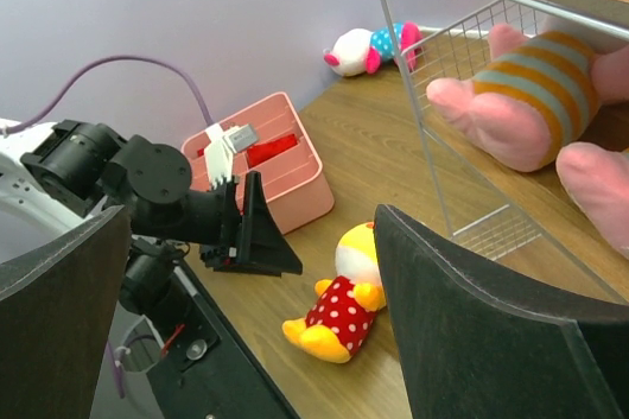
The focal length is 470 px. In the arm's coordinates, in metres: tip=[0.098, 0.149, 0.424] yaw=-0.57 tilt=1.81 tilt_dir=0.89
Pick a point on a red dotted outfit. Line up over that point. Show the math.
Red dotted outfit: pixel (335, 310)
Going straight down, the gripper lands: below the picture
Error right in the picture ≈ -0.071 m
Error up in the picture ≈ 0.217 m
Picture right, in the arm's axes = (cos(yaw), sin(yaw)) = (cos(-0.57), sin(-0.57)) = (0.842, -0.540)
Picture up, in the arm's axes = (-sin(yaw), cos(yaw)) = (0.540, 0.842)
Move = error right × picture right + error up × picture up = -0.071 × (0.842, -0.540) + 0.217 × (0.540, 0.842) = (0.057, 0.221) m
New position = tip + move = (0.098, 0.149) + (0.057, 0.221) = (0.155, 0.370) m
Length of the move = √(0.057² + 0.221²) = 0.228 m
Lined up before the move (within 0.02 m)? 0.228 ≥ 0.02, so no
